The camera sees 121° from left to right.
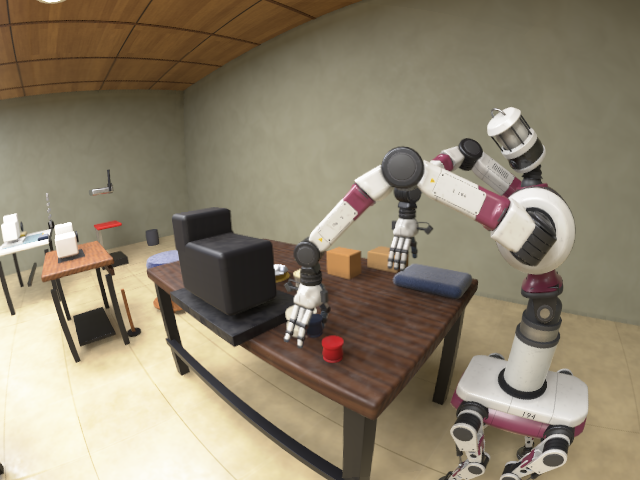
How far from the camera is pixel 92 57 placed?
3111mm

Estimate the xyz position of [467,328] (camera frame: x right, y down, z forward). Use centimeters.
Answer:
(121.4, 72.8, 222.4)

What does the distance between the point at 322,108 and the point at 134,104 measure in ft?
14.92

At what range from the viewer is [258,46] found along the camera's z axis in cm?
415.2

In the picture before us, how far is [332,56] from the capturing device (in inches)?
131.18

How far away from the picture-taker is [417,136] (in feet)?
9.52

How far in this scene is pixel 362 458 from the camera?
0.73 m

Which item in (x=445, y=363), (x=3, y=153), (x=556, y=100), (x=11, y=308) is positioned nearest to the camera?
(x=445, y=363)

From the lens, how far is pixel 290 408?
1.53 metres

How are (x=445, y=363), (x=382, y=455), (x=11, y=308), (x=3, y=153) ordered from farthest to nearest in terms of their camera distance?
1. (x=3, y=153)
2. (x=11, y=308)
3. (x=445, y=363)
4. (x=382, y=455)

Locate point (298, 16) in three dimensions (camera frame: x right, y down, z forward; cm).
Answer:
(-28.5, -296.4, 326.0)

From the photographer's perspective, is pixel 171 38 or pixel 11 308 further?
pixel 171 38

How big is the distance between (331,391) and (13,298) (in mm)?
4879

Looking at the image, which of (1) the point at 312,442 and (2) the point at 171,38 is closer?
(1) the point at 312,442

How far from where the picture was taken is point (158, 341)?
2.18 meters

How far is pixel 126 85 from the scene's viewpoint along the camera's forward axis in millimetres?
4806

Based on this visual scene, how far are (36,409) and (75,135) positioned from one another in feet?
18.03

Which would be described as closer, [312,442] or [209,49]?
[312,442]

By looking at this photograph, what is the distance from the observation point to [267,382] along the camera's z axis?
176.0 cm

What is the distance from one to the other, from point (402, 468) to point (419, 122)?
2938 millimetres

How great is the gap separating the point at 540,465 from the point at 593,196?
2.36 meters

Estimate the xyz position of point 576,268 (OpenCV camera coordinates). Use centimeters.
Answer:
(233.5, 25.9, 206.2)

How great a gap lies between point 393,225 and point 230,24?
394.2cm
